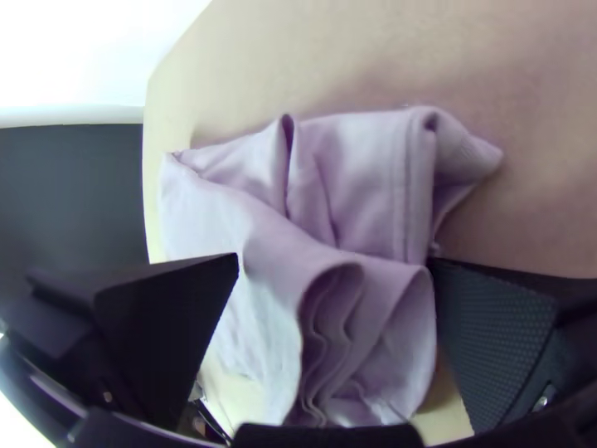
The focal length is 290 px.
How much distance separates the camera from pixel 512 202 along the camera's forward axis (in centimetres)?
8.0

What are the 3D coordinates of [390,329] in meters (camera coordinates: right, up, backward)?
(0.031, -0.038, -0.091)

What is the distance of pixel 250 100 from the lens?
19.9cm

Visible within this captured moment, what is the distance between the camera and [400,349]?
0.091m

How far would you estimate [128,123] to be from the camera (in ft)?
4.458

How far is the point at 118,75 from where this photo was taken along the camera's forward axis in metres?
0.525

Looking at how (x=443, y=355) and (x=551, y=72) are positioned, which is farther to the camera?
(x=443, y=355)

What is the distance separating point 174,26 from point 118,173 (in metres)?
1.320

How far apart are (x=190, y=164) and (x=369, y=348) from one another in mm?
196

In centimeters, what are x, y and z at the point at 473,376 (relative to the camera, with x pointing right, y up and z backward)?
(4.9, -4.7, -6.3)

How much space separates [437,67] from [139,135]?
170.6 cm

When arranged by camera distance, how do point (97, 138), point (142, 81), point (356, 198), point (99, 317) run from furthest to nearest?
point (97, 138) → point (142, 81) → point (356, 198) → point (99, 317)

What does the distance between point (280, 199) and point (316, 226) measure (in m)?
0.021

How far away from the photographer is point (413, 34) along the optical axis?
0.313 feet

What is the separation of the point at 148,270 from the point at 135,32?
1.582 feet

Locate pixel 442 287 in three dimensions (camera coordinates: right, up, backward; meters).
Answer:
(0.046, -0.022, -0.083)

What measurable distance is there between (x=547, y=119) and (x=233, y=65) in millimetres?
234

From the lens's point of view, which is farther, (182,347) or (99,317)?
(182,347)

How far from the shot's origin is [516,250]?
0.081 m

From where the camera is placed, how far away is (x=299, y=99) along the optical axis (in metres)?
0.157

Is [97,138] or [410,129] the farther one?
[97,138]

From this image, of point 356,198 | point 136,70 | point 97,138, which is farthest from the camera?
point 97,138

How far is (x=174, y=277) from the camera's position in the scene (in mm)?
70
